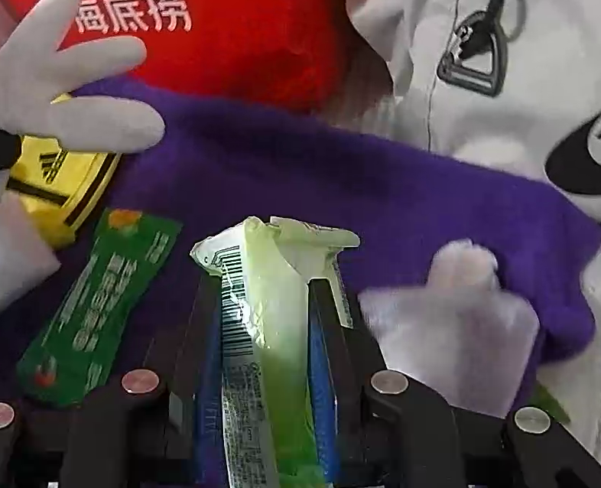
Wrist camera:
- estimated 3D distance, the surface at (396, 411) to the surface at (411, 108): 19.7 cm.
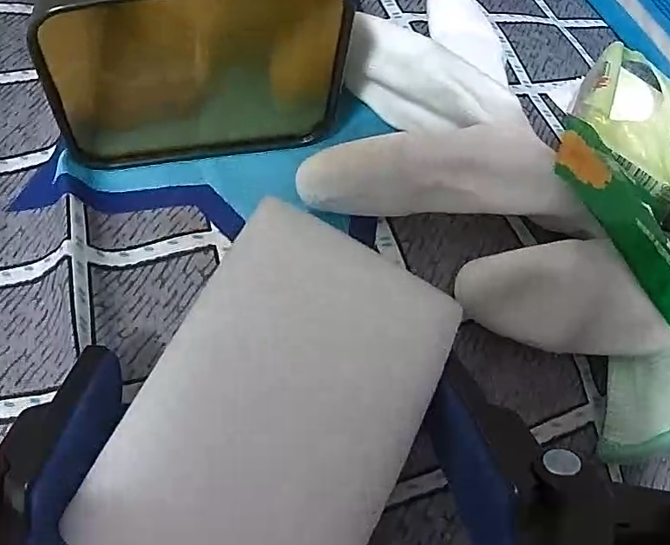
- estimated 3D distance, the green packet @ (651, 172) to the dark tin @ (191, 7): 14.6 cm.
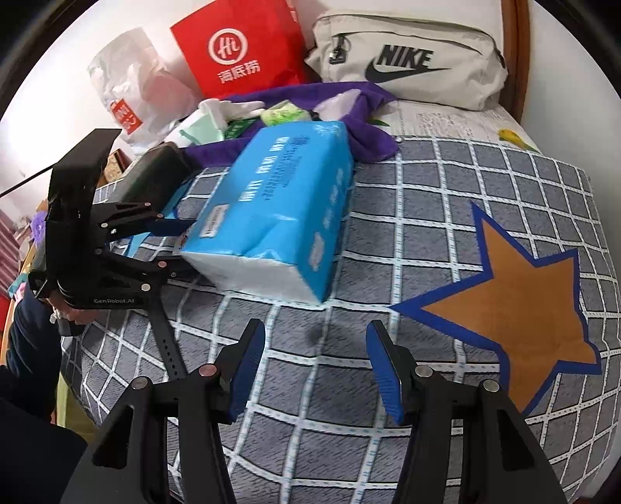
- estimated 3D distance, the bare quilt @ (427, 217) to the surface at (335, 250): 8.3 cm.
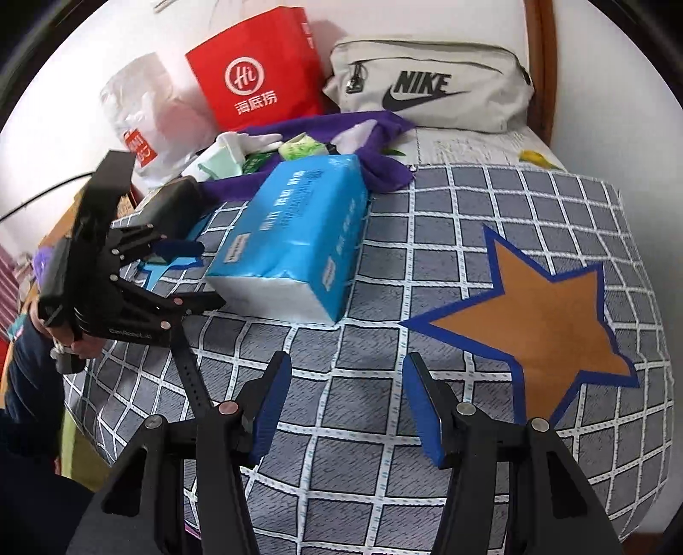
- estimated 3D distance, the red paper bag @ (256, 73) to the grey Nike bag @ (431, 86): 31.4 cm.
